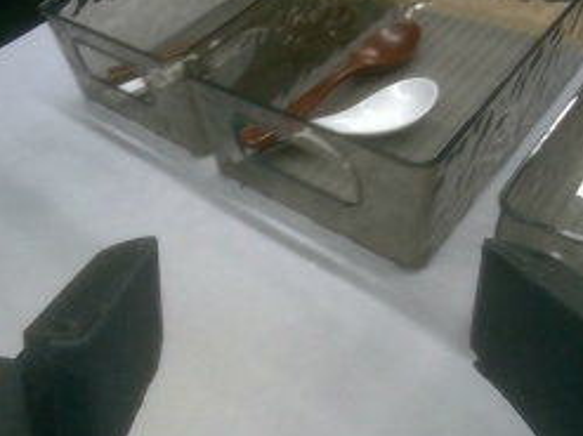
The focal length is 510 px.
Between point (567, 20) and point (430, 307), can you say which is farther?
point (567, 20)

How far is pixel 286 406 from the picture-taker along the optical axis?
0.755ft

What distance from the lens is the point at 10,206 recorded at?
13.58 inches

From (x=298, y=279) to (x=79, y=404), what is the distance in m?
0.21

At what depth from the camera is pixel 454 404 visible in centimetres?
22.2

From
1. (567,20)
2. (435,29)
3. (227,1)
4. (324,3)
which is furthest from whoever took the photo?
(227,1)

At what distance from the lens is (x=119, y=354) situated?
0.07 meters

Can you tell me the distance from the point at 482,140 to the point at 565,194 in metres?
0.07

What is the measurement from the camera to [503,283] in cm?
9.1

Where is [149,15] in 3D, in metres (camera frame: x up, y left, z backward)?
(0.175, 0.123, -0.443)

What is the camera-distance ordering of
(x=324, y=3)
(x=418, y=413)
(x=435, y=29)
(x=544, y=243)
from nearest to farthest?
1. (x=544, y=243)
2. (x=418, y=413)
3. (x=324, y=3)
4. (x=435, y=29)

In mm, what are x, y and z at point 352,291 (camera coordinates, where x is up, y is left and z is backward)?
(-38, -32, -267)

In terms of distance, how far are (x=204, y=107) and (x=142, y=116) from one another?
94mm

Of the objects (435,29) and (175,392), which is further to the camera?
(435,29)

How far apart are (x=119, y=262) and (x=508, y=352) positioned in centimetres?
6.8

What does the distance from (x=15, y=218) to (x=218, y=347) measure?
0.18 meters

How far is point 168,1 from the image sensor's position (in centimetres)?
45.2

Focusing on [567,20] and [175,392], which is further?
[567,20]

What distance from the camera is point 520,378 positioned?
8.6cm

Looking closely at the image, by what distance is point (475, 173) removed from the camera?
0.27 metres

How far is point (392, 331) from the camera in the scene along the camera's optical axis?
0.25 meters

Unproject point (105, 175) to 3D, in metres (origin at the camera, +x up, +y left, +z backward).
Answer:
(0.029, 0.130, -0.354)
